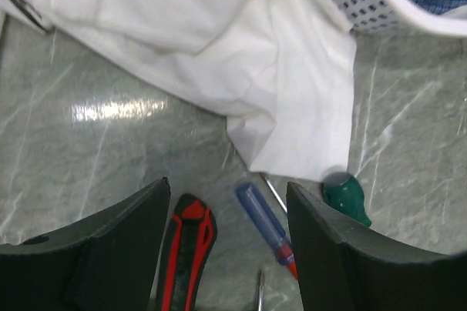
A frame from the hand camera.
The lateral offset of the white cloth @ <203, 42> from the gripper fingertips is 2.3cm left.
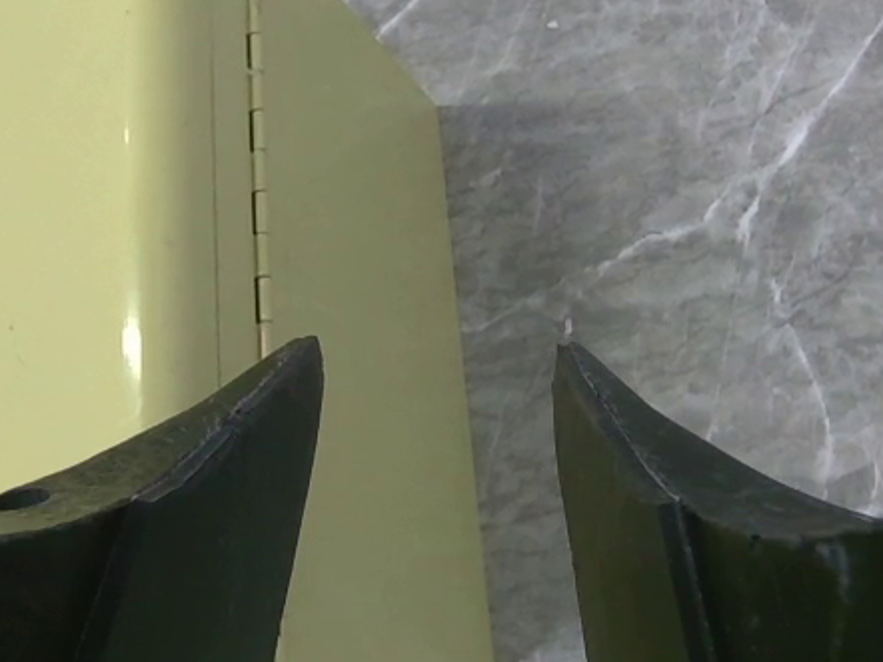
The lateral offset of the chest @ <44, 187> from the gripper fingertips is 11.1cm left.
